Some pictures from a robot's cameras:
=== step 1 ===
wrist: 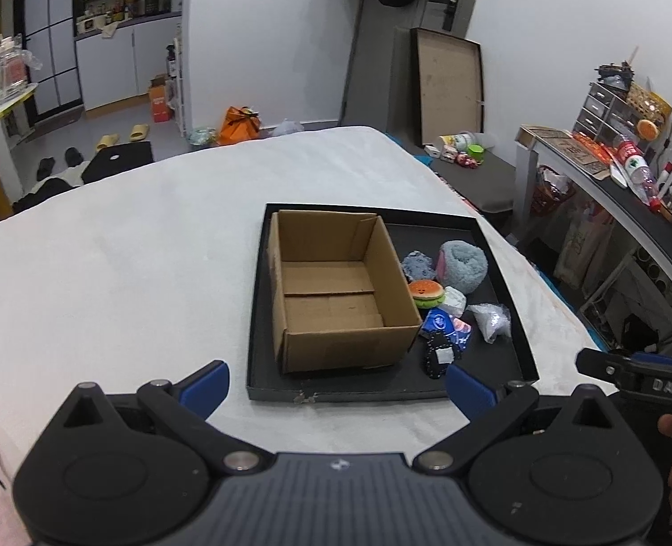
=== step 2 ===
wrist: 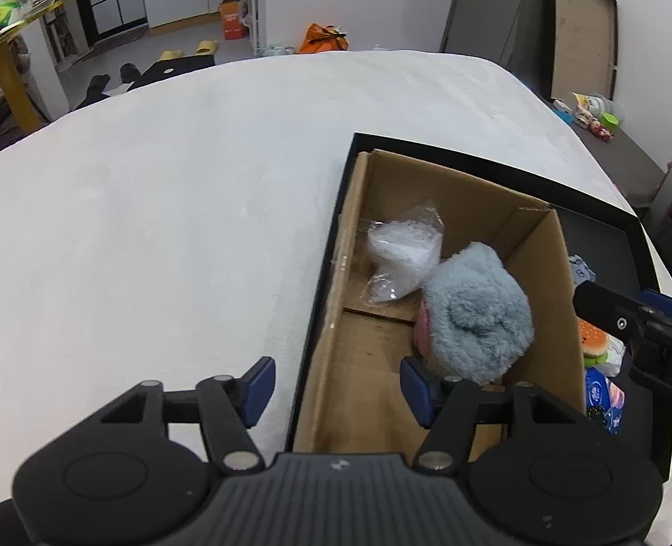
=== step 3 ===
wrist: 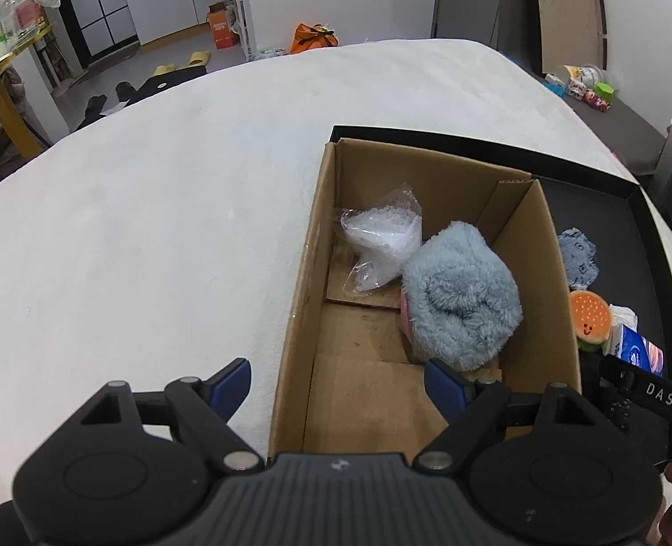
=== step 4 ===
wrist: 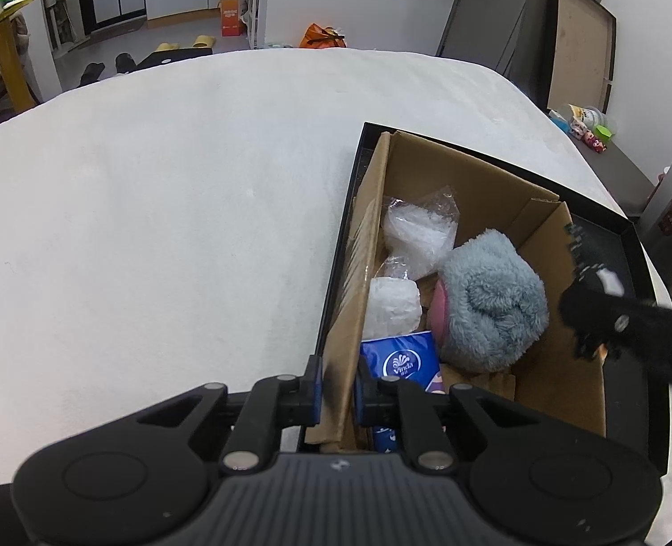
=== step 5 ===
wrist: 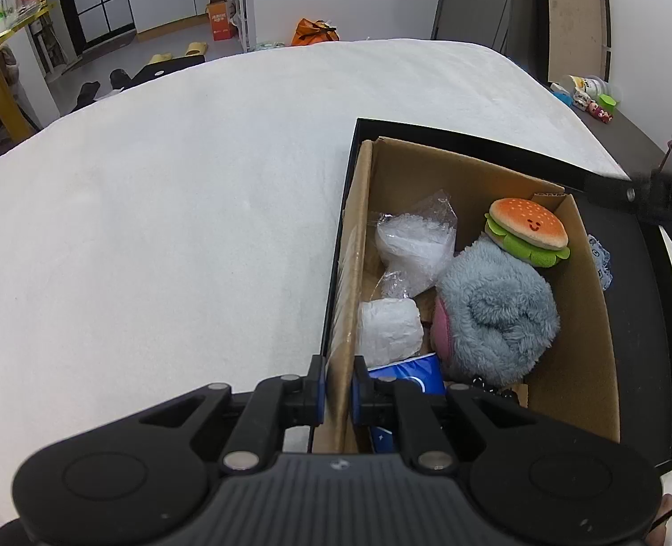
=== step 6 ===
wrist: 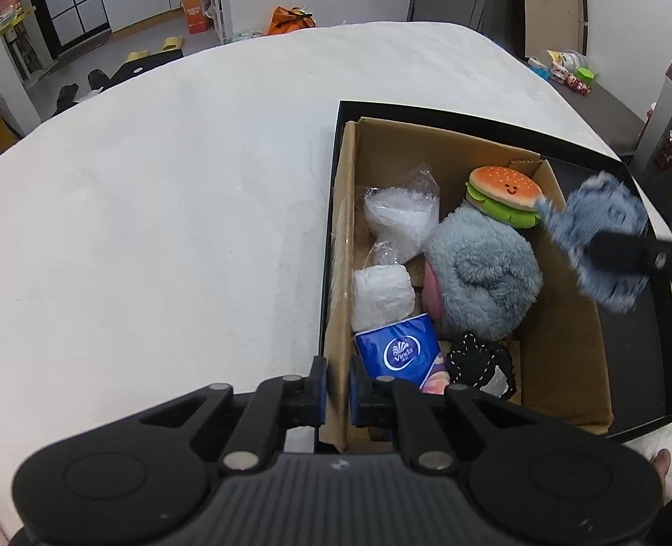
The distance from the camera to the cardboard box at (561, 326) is 16.9 cm.
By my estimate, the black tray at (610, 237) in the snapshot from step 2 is 31.7 cm from the camera.
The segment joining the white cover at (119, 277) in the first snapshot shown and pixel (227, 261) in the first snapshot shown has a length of 18.2 cm.
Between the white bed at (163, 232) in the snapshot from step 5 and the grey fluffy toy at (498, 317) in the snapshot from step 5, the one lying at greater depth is the white bed.
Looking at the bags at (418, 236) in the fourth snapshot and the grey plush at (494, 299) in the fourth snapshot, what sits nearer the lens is the grey plush.
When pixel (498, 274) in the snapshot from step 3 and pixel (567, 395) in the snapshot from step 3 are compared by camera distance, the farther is pixel (498, 274) in the snapshot from step 3.
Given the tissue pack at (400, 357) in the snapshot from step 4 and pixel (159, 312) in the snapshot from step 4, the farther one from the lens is pixel (159, 312) in the snapshot from step 4.
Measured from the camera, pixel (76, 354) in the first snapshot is 34.5 cm away.
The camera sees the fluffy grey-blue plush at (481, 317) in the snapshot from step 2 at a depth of 17.9 cm.
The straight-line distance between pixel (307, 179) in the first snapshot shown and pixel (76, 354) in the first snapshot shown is 53.9 cm.
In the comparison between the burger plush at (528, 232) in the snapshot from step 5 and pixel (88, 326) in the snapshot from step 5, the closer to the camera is the burger plush at (528, 232) in the snapshot from step 5.
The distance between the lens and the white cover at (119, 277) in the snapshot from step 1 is 44.3 cm.
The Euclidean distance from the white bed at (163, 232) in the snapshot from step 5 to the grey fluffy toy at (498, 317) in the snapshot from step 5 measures 27.4 cm.
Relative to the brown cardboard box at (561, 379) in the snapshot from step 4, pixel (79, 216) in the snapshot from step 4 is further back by 9.2 cm.
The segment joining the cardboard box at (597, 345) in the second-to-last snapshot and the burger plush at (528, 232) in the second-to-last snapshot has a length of 7.6 cm.
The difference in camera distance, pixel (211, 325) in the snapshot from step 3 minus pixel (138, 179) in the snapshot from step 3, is -10.1 cm.
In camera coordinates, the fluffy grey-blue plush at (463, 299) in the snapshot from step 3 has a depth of 17.7 cm.
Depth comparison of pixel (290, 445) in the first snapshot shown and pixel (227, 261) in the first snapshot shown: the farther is pixel (227, 261) in the first snapshot shown.
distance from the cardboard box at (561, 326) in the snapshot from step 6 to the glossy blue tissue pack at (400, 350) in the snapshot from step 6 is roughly 10.4 cm
